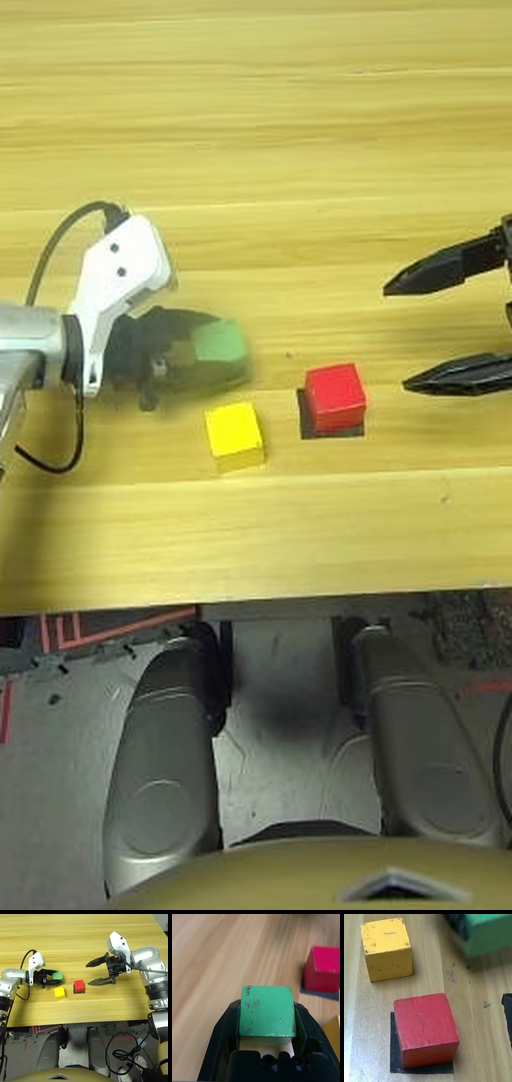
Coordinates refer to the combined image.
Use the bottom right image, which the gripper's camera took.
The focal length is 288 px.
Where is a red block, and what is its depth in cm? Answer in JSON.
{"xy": [425, 1029], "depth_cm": 19.6}
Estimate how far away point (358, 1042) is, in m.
0.234
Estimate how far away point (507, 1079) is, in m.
0.213
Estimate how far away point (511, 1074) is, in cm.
21.5
